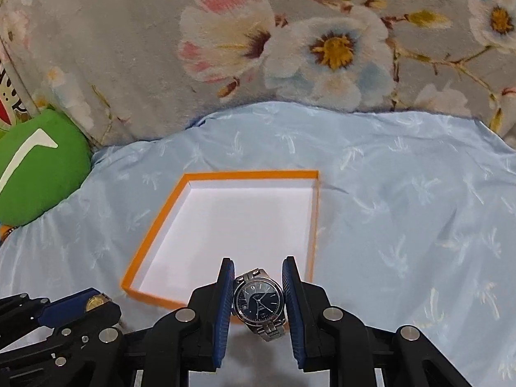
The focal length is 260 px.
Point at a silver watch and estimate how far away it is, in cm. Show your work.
Pixel: (258, 303)
Opposite edges: (243, 323), (280, 285)
Span in pixels = √((280 - 243)² + (323 - 285)²) = 53 px
Real span ≈ 2.3 cm
Depth = focal length × real span / span in pixels = 260 × 2.3 / 53 = 11.3 cm
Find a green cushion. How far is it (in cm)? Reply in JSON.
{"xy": [42, 174], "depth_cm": 44.9}
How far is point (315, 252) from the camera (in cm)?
27.9
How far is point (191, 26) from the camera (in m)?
0.33
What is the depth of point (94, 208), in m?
0.41
